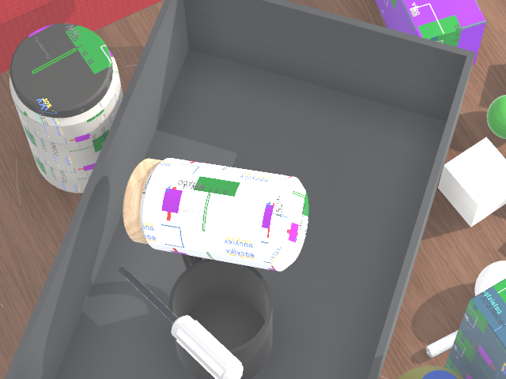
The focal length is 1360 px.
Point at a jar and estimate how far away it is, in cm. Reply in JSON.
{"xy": [217, 212], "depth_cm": 102.3}
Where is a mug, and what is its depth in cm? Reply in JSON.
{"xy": [225, 311], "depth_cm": 114.3}
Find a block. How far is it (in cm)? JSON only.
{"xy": [475, 181], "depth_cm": 114.7}
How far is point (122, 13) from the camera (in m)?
1.739
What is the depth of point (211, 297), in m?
1.146
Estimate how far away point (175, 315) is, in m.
1.048
